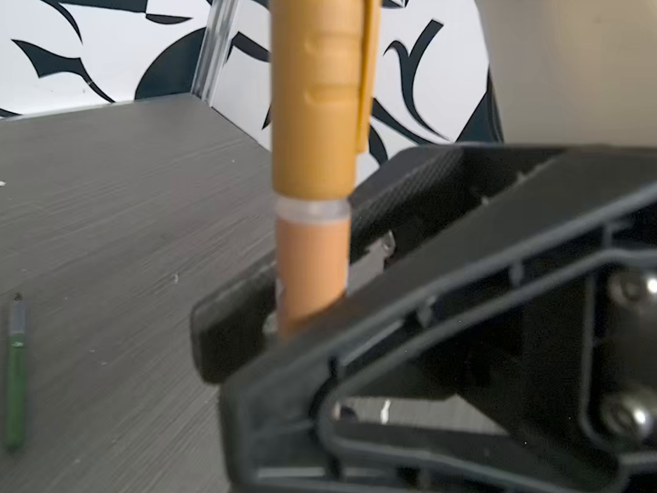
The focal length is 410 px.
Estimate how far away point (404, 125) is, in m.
0.689
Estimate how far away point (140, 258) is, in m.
0.439
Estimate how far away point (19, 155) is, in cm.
49.0
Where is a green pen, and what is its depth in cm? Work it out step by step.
Pixel: (16, 325)
Edges: (14, 449), (19, 294)
Size in pixels = √((19 - 14)² + (449 - 294)²) = 155 px
True size ≈ 11.7 cm
Depth = focal length × true size / size in pixels = 410 × 11.7 / 155 = 30.9 cm
